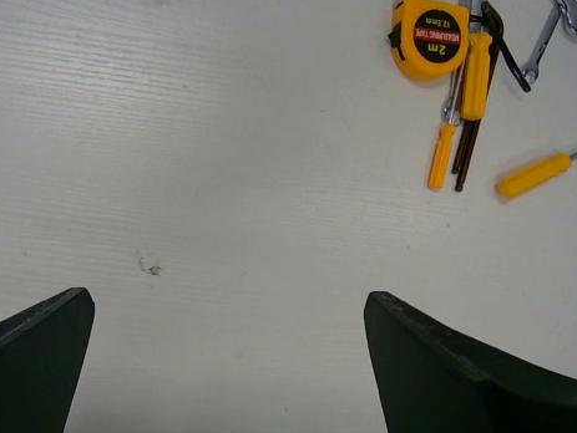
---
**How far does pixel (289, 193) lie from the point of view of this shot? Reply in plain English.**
The camera is separated from pixel (289, 193) by 0.359 meters.

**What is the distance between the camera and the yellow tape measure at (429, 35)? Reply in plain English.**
From the viewpoint of this photo, the yellow tape measure at (429, 35) is 0.372 meters away.

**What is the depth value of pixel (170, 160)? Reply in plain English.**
As far as I can tell, pixel (170, 160) is 0.334 meters from the camera.

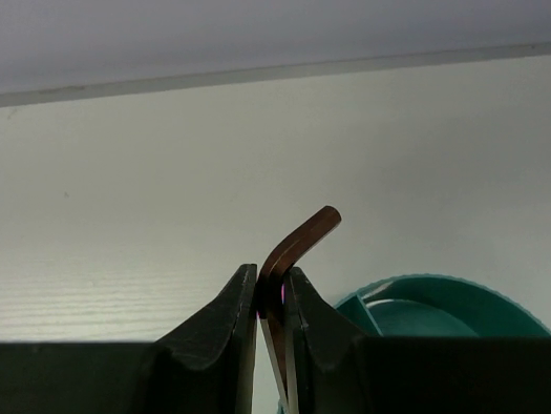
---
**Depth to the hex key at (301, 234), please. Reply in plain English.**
From the lens, the hex key at (301, 234) is about 0.144 meters away.

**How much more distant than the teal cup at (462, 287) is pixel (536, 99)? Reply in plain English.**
Taking the teal cup at (462, 287) as the reference, pixel (536, 99) is farther away by 0.142 meters.

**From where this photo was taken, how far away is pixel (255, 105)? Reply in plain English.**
Pixel (255, 105) sits 0.354 meters from the camera.

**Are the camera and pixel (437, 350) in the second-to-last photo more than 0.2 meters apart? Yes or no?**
no

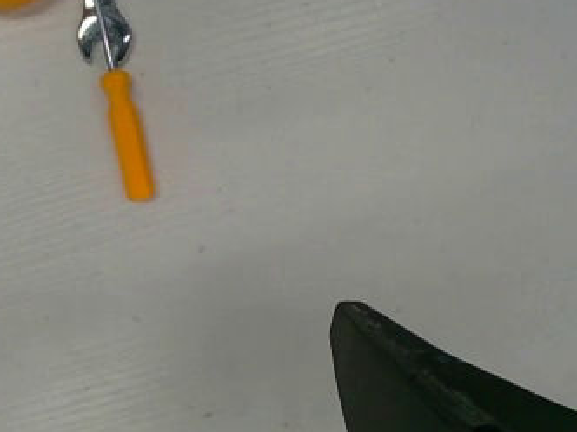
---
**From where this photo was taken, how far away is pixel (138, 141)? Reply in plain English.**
In camera coordinates, pixel (138, 141) has a depth of 0.256 meters.

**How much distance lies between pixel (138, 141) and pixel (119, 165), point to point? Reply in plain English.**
Going straight from pixel (138, 141) to pixel (119, 165) covers 0.014 meters.

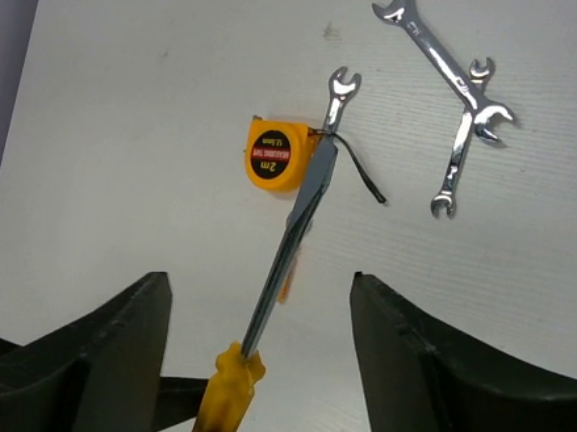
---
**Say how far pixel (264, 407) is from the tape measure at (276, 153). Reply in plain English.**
The distance separating pixel (264, 407) and the tape measure at (276, 153) is roughly 0.200 meters.

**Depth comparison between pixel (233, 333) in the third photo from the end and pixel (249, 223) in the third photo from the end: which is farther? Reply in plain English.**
Of pixel (233, 333) in the third photo from the end and pixel (249, 223) in the third photo from the end, the one with the larger depth is pixel (249, 223) in the third photo from the end.

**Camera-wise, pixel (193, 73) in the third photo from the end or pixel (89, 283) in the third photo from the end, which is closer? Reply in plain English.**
The nearer to the camera, of pixel (193, 73) in the third photo from the end and pixel (89, 283) in the third photo from the end, is pixel (89, 283) in the third photo from the end.

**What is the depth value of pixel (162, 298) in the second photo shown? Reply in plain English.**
The photo places pixel (162, 298) in the second photo shown at a depth of 0.299 meters.

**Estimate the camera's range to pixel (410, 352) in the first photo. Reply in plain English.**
Pixel (410, 352) in the first photo has a depth from the camera of 0.112 meters.

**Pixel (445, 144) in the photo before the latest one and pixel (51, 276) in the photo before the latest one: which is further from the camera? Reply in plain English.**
Checking pixel (445, 144) in the photo before the latest one against pixel (51, 276) in the photo before the latest one, the farther from the camera turns out to be pixel (445, 144) in the photo before the latest one.

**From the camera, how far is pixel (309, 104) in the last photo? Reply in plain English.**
The depth at pixel (309, 104) in the last photo is 0.415 meters.

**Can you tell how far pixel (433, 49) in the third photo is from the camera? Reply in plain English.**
Pixel (433, 49) in the third photo is at a depth of 0.295 meters.

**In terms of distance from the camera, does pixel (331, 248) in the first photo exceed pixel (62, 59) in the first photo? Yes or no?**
yes

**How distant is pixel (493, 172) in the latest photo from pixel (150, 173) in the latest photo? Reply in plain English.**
Between pixel (150, 173) in the latest photo and pixel (493, 172) in the latest photo, the distance is 0.321 meters.

